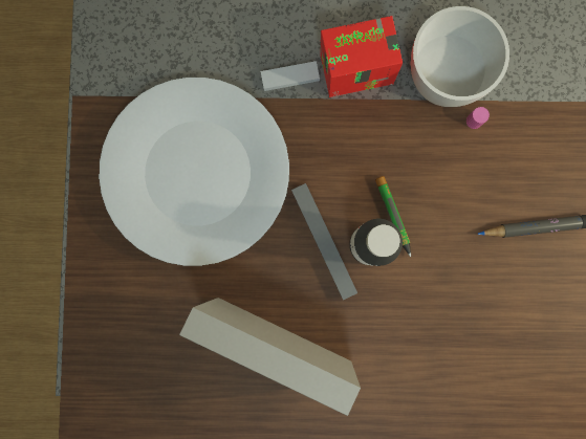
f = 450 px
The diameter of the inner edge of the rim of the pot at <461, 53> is 10 cm.
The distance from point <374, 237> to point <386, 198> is 11 cm.
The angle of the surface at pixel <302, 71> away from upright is 90°.
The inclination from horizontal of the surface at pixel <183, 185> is 0°.
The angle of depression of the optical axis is 84°.
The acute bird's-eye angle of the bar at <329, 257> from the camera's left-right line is 65°.
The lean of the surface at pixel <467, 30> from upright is 14°.
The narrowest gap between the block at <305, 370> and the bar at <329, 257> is 6 cm.
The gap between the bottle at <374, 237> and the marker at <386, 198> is 1 cm.
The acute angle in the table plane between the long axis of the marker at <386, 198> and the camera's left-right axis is 69°.
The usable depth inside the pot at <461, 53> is 4 cm.
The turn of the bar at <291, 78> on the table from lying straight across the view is 11°.
